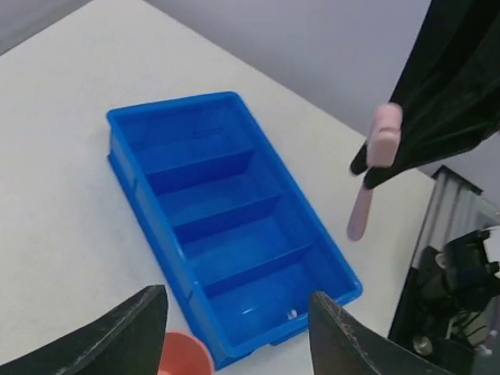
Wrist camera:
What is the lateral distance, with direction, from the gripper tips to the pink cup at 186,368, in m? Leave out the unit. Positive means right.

-0.063

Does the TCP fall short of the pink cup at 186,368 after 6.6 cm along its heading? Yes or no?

yes

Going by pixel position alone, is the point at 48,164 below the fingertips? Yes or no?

no

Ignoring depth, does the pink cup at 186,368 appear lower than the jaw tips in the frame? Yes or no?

yes

